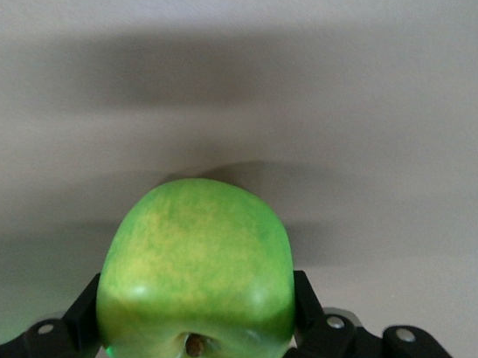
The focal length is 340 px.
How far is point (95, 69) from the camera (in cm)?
14.0
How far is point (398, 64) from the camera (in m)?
0.14
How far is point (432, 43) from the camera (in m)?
0.13
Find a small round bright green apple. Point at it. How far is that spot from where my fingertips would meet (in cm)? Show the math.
Where the fingertips would meet: pixel (200, 281), depth ~ 16.4 cm
Small round bright green apple: pixel (197, 292), depth ~ 10.4 cm
Ahead = object depth - fingertip depth = 10.4 - 16.4 = -6.0 cm
Right of the fingertips ~ 0.3 cm
Down from the fingertips ~ -1.8 cm
Total distance = sqrt(ahead**2 + right**2 + down**2) = sqrt((-6.0)**2 + 0.3**2 + (-1.8)**2) = 6.3 cm
